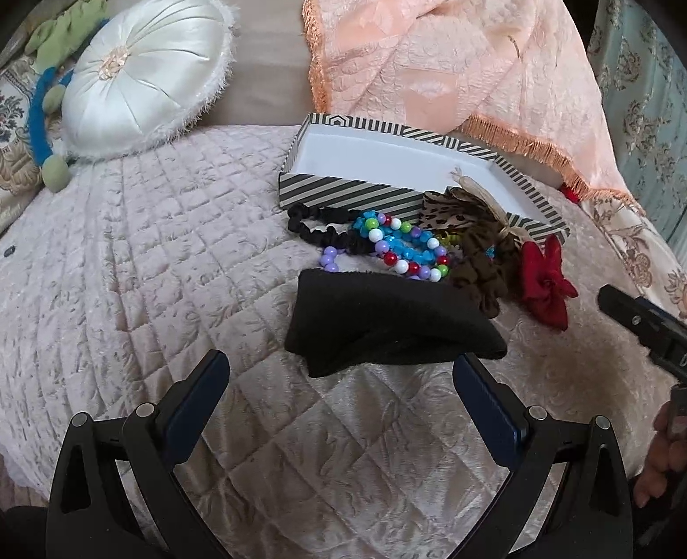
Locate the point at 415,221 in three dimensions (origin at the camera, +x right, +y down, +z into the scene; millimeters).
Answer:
(66, -53, 238)

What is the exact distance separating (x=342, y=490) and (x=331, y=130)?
0.429m

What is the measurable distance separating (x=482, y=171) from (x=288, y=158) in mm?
335

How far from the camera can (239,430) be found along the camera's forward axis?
0.351 feet

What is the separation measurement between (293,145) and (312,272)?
18.8 cm

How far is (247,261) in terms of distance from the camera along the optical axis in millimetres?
184

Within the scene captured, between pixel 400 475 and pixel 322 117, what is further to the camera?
pixel 322 117

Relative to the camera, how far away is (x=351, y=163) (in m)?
0.313

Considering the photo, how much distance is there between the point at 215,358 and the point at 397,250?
143 mm

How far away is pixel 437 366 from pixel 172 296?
0.561 ft

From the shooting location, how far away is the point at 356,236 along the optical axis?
0.636 ft

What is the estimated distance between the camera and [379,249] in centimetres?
18.0

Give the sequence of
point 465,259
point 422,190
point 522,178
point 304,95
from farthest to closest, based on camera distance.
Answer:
point 304,95 → point 522,178 → point 422,190 → point 465,259

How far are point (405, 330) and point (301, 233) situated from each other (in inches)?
4.67

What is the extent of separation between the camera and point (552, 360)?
153 mm

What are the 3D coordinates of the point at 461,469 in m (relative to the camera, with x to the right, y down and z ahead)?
(0.061, 0.097, 0.105)

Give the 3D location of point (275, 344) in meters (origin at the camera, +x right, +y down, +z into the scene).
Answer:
(-0.037, 0.035, 0.141)

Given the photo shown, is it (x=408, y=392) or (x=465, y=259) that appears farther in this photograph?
(x=465, y=259)

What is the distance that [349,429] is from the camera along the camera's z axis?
0.116 meters

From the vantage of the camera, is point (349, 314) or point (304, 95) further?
point (304, 95)

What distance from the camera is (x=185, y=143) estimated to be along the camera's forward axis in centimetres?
34.1

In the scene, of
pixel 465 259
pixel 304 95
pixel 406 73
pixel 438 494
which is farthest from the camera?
pixel 304 95

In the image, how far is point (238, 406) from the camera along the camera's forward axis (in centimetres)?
11.5
